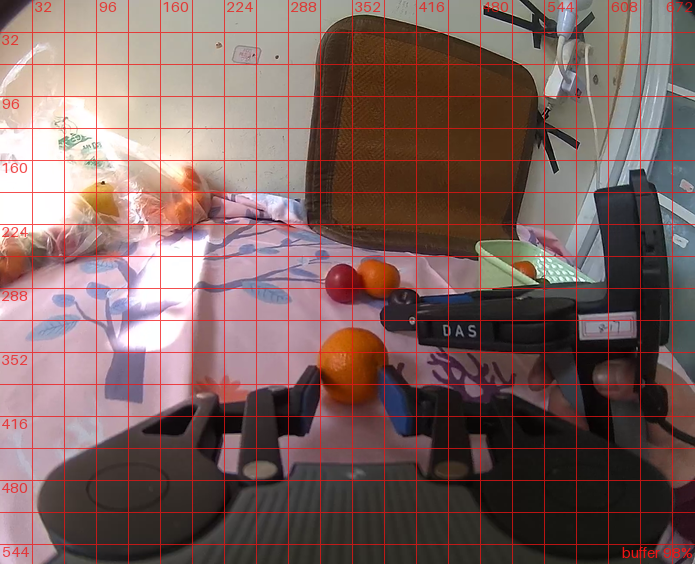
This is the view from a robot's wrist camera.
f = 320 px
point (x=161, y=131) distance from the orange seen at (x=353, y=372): 387 mm
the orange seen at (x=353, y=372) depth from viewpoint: 147 mm
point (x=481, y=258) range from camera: 310 mm
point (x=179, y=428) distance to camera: 77 mm
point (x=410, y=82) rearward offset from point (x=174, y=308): 169 mm
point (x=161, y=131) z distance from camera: 317 mm
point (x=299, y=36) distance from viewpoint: 301 mm
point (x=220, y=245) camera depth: 299 mm
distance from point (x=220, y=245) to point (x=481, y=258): 263 mm
